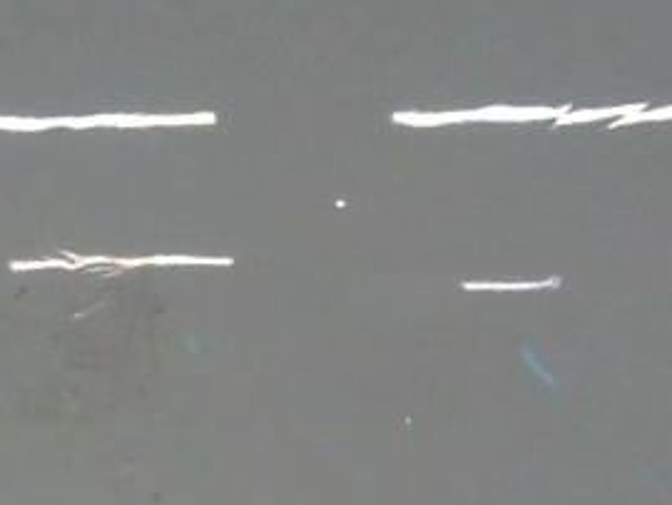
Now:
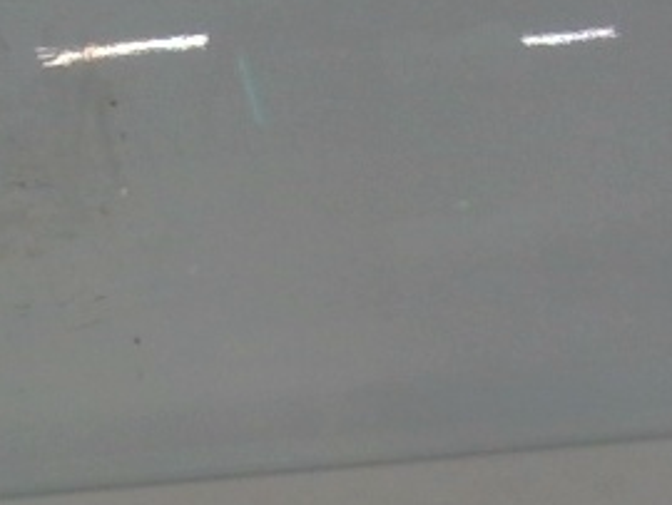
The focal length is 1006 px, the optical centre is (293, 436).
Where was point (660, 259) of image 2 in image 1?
[577, 459]
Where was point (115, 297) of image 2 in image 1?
[143, 459]
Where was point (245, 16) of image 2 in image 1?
[269, 253]
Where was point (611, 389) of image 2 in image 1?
out of view
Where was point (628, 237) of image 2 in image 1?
[552, 440]
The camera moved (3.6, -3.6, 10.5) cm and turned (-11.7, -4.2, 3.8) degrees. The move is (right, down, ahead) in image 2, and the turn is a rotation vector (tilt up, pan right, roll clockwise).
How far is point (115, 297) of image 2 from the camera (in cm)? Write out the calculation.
Match in image 1: (143, 459)
Lens distortion: small
With the camera's turn undone = (143, 459) rotated by (11.7, 4.2, -3.8) degrees = (211, 260)
Parallax in x = 211 − 115 = 96 px
Pixels from centre = 211 − 293 = -82 px
Depth = (focal length × move right − pixels from centre × move ahead) / parallax = (1006 × 3.6 − (-82) × 10.5) / 96 = (3621.6 − (-861)) / 96 = 4482.6 / 96 = 46.7 cm
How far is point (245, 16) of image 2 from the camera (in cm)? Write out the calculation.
Match in image 1: (269, 253)
Lens distortion: small
With the camera's turn undone = (269, 253) rotated by (11.7, 4.2, -3.8) degrees = (324, 29)
Parallax in x = 324 − 245 = 79 px
Pixels from centre = 324 − 293 = 31 px
Depth = (focal length × move right − pixels from centre × move ahead) / parallax = (1006 × 3.6 − 31 × 10.5) / 79 = (3621.6 − 325.5) / 79 = 3296.1 / 79 = 41.7 cm
